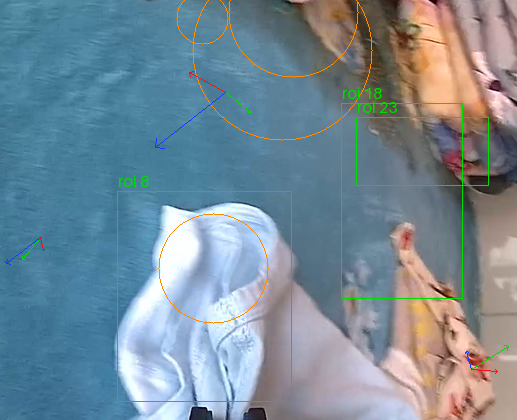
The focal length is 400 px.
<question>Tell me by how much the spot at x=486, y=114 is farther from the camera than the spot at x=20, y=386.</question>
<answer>24.9 inches</answer>
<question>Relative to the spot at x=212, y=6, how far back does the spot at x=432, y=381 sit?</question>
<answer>4.1 inches</answer>
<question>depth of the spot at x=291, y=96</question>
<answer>13.5 inches</answer>
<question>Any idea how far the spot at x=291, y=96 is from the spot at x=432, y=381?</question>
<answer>12.9 inches</answer>
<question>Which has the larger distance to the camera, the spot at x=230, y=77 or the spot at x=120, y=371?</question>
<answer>the spot at x=230, y=77</answer>
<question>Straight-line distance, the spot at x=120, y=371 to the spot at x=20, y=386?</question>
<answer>1.8 inches</answer>
